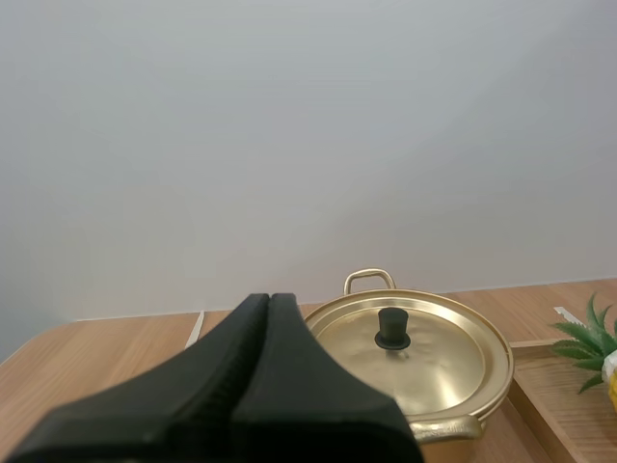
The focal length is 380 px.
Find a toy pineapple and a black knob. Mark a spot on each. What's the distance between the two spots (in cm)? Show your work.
Toy pineapple: pixel (592, 347), depth ≈ 31.2 cm
Black knob: pixel (390, 338), depth ≈ 28.9 cm
Gap across the image ≈ 17.5 cm
Depth gap = 31.2 - 28.9 = 2.3 cm
Straight-line distance = √(gap across the image² + depth gap²) = √(17.5² + 2.3²) = 17.7 cm
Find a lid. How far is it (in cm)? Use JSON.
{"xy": [415, 344], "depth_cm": 29.1}
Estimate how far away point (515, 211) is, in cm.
48.2
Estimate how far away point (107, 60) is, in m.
0.409
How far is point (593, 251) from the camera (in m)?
0.504
